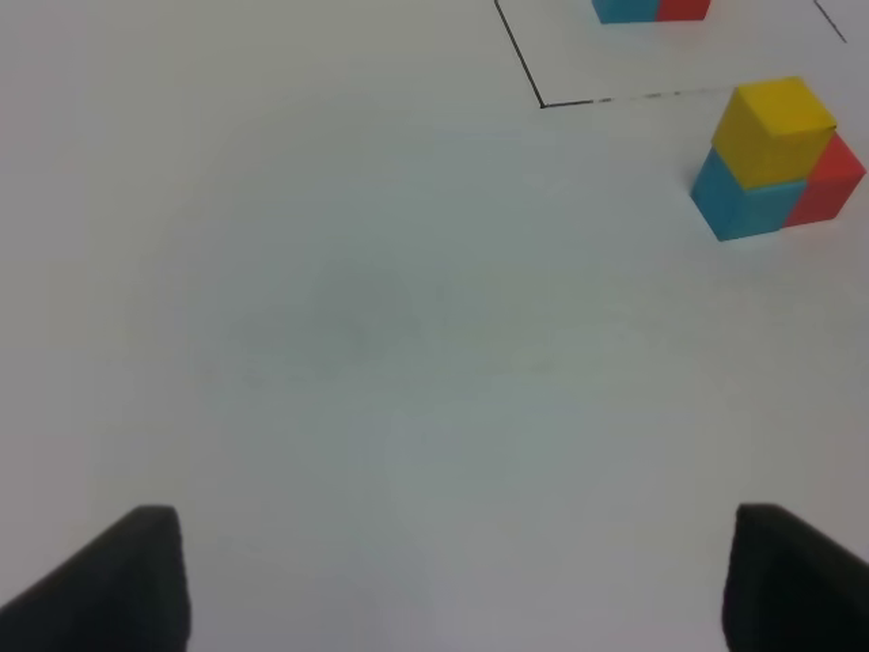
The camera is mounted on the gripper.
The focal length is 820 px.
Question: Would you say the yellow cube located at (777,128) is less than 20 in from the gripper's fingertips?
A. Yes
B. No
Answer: A. Yes

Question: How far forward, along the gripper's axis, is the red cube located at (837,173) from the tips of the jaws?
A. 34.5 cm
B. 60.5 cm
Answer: A. 34.5 cm

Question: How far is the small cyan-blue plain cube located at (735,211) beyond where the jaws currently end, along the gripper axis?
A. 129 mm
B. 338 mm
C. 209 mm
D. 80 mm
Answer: B. 338 mm

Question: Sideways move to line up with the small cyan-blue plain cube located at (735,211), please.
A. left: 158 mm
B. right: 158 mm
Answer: B. right: 158 mm

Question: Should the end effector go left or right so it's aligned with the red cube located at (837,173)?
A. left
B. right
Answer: B. right

